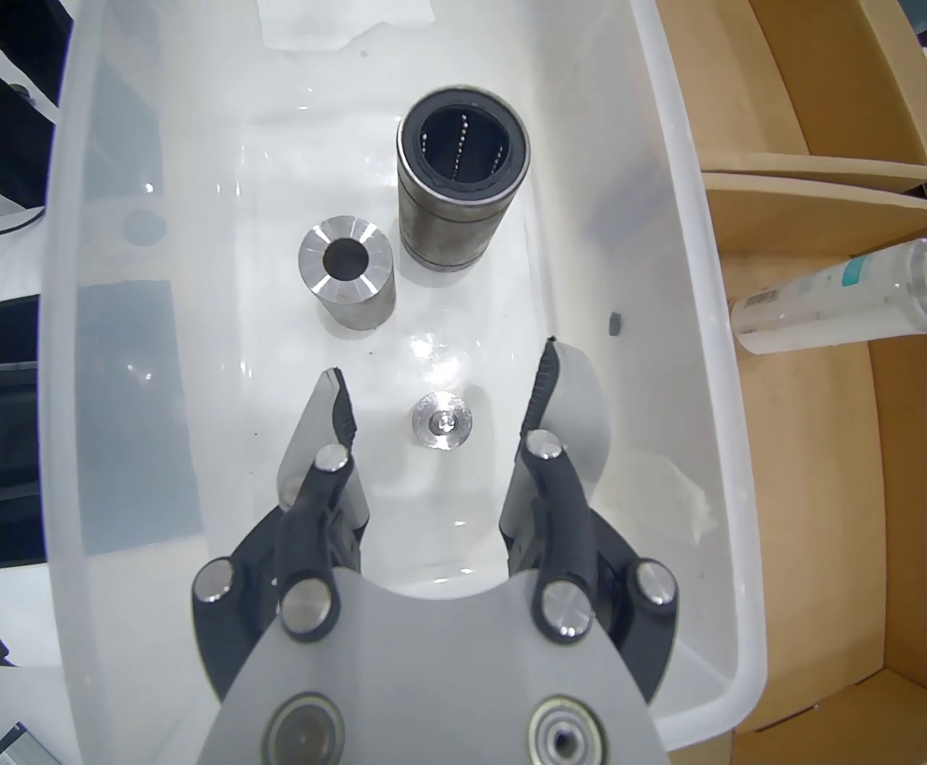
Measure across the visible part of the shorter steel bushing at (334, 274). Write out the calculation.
Actual size ≈ 3.6 cm
Opposite edges: (302, 278), (393, 268)
Size in the image = √((393 − 302)² + (278 − 268)²) = 92 px
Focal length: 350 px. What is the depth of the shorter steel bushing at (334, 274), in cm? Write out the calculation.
Depth = focal length × actual size / size in the image = 350 × 3.6 / 92 = 13.7 cm
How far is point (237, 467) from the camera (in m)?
0.176
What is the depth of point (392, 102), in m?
0.197
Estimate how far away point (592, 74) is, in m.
0.142
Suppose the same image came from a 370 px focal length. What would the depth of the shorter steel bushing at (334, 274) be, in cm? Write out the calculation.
Depth = focal length × actual size / size in the image = 370 × 3.6 / 92 = 14.5 cm
